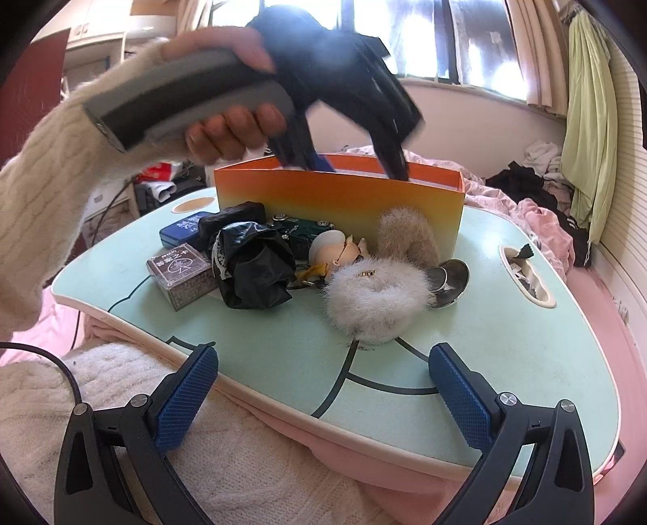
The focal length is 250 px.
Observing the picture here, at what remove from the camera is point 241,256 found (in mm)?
138

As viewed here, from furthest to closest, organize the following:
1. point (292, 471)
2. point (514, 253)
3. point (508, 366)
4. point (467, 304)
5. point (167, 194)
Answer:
point (167, 194)
point (514, 253)
point (467, 304)
point (508, 366)
point (292, 471)

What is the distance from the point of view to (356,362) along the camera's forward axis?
11.9 centimetres

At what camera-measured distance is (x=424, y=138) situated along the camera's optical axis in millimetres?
1145

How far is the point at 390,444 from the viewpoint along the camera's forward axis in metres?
0.08

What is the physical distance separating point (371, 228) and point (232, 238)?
0.330ft

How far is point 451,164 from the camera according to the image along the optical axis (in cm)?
79.9

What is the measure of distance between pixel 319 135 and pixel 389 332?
157.5 cm

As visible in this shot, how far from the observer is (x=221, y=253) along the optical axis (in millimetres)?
143

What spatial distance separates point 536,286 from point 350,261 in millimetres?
183

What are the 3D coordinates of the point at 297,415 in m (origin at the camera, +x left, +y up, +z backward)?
(0.011, -0.059, -0.093)

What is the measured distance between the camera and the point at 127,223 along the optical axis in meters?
1.46

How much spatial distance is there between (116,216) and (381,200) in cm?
200.4

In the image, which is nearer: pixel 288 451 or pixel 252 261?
pixel 288 451

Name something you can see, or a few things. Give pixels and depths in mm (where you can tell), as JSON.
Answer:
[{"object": "blue tin", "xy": [184, 228], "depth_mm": 217}, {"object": "fluffy white pouch", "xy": [374, 299], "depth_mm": 120}, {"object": "black bag", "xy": [255, 271], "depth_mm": 136}, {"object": "mint table", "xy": [506, 343], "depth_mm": 119}, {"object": "round mirror", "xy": [447, 275]}, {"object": "card box", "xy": [182, 275], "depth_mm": 151}]

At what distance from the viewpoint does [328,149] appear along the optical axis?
4.712 ft

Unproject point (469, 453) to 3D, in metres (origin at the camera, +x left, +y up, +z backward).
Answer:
(-0.061, -0.075, -0.071)
